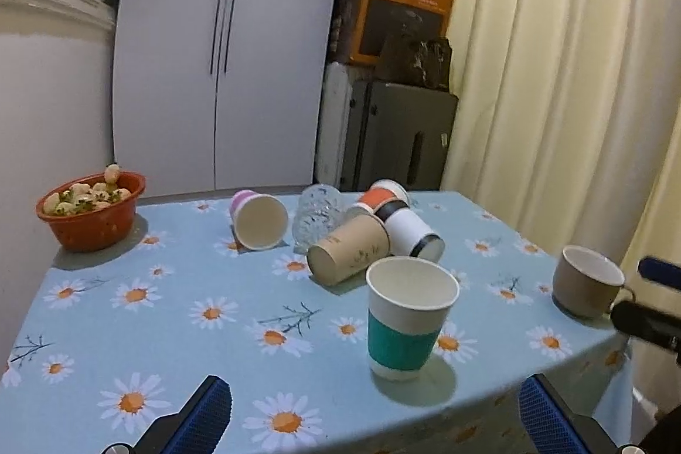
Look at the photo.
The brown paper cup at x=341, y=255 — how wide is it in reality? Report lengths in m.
I'd say 0.056 m.

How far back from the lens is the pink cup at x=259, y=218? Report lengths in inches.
Looks like 17.8 in.

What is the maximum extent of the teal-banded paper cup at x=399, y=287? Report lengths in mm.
Roughly 104 mm at its longest.

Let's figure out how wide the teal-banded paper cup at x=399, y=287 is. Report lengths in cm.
6.0 cm

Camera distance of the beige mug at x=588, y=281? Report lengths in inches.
Its depth is about 15.9 in.

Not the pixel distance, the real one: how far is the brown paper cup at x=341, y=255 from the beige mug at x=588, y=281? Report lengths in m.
0.309 m or so.

